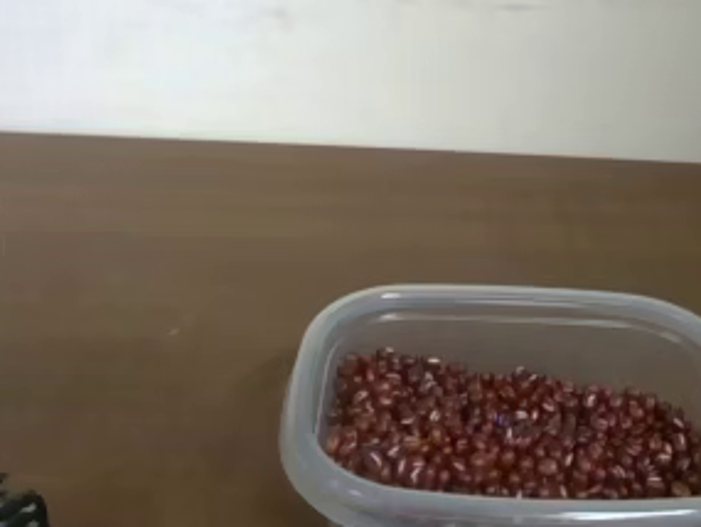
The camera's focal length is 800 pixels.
Question: Compute the depth of the spot at [559, 16] in camera coordinates. Give it in inches. Reply in plain English.
Answer: The z-distance from the camera to the spot at [559, 16] is 22.2 inches.

Question: Quick sanity check: the spot at [635, 217] more than 40 inches out from the camera? Answer yes or no.
Answer: No

Question: Guess how far the spot at [276, 412] is from the lens. Give it in inches. Reply in plain English.
Answer: Looking through the camera, the spot at [276, 412] is about 14.5 inches away.

Question: Can you estimate how far the spot at [635, 395] is from the spot at [365, 87]? Give it in inches. Reply in plain English.
Answer: In the real scene, the spot at [365, 87] and the spot at [635, 395] are separated by 14.1 inches, point to point.

